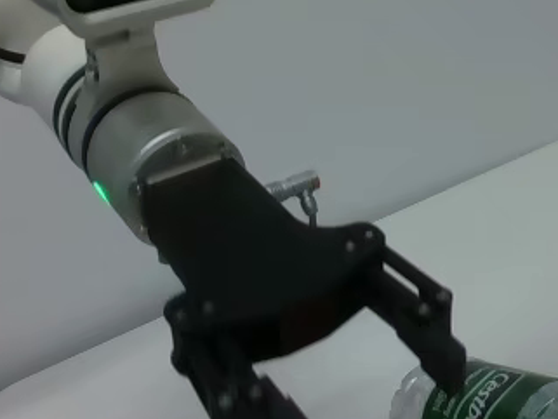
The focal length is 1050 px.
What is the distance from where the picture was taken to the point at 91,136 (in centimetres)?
45.4

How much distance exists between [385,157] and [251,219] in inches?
21.01

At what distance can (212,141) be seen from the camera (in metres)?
0.428

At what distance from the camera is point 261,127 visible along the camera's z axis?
888 mm

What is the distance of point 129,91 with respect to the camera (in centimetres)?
45.4

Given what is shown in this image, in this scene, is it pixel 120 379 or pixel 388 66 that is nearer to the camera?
pixel 120 379

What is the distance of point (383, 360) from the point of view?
63.9 centimetres

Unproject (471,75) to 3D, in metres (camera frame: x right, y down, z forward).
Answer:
(0.169, -0.118, 0.909)

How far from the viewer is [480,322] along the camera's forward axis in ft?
2.100

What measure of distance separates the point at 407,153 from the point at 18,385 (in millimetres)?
369

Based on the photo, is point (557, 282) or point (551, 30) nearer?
point (557, 282)

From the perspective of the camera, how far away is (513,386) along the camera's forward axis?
1.373 ft

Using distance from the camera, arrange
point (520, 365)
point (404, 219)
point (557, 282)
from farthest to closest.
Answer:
point (404, 219) > point (557, 282) > point (520, 365)

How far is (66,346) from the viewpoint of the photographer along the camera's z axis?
88.6 centimetres

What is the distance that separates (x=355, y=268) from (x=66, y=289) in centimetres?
54.8

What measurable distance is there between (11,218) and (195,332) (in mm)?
530

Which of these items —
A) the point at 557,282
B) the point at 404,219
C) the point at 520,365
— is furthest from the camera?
the point at 404,219

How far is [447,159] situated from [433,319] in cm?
57.1

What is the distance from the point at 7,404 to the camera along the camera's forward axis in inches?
32.44

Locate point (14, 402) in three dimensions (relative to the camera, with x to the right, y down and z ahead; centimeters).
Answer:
(-19.6, 14.4, 82.3)

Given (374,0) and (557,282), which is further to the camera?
(374,0)

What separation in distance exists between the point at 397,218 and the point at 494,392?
48.7 centimetres

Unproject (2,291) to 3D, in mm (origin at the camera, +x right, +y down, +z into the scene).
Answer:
(-216, 64, 863)
